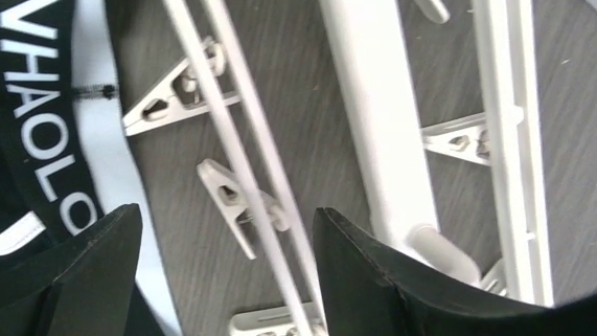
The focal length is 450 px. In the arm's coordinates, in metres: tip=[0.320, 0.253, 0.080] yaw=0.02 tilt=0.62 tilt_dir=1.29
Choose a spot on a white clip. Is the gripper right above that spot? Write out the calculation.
White clip: at (217, 179)
Where the gripper would land: (198, 165)
Gap right in the picture ≈ 0.009 m
Gap up in the picture ≈ -0.006 m
Picture right, in the arm's axes = (cos(yaw), sin(yaw)) = (cos(0.02), sin(0.02)) = (1.000, 0.020)
Picture up, in the arm's axes = (-sin(yaw), cos(yaw)) = (-0.020, 1.000)
Move = gap right * picture right + gap up * picture up = 0.009 * (1.000, 0.020) + (-0.006) * (-0.020, 1.000) = (0.009, -0.006) m
Goal = tip + move = (0.320, 0.253) + (0.009, -0.006) = (0.329, 0.247) m
Distance to move = sqrt(0.009^2 + (-0.006)^2) = 0.011 m
Lined up (within 0.02 m)? 0.011 < 0.02, so yes
